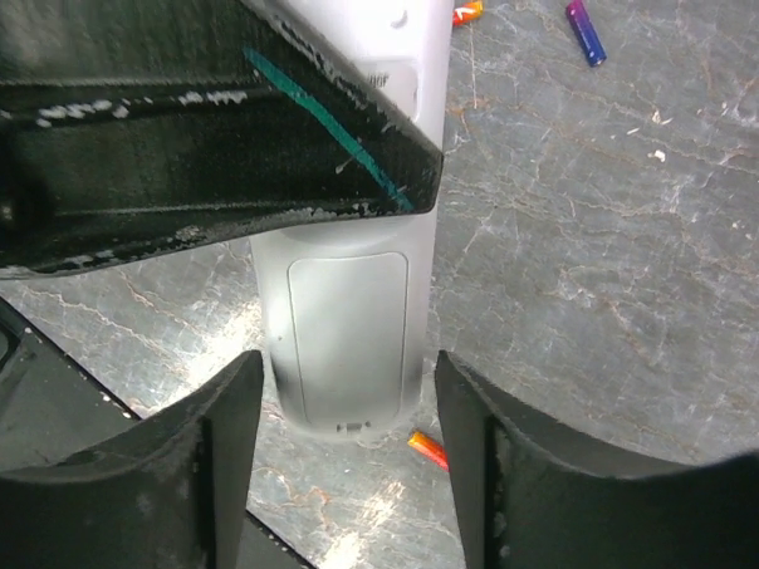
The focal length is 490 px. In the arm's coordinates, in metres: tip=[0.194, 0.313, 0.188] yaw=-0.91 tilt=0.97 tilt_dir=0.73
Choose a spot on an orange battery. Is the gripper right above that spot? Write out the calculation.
Orange battery: pixel (420, 442)
Spot straight below the gripper: (347, 362)
Gap right in the picture ≈ 0.027 m
Gap up in the picture ≈ -0.058 m
Picture right, in the arm's axes = (cos(yaw), sin(yaw)) = (cos(-0.91), sin(-0.91)) = (0.614, -0.790)
Picture up, in the arm's axes = (-sin(yaw), cos(yaw)) = (0.790, 0.614)
Move = gap right * picture right + gap up * picture up = 0.027 * (0.614, -0.790) + (-0.058) * (0.790, 0.614) = (-0.029, -0.057) m
Goal = tip + move = (0.194, 0.313) + (-0.029, -0.057) = (0.165, 0.256) m
Distance to move = sqrt((-0.029)^2 + (-0.057)^2) = 0.064 m
Lined up (within 0.02 m)? 0.064 >= 0.02, so no
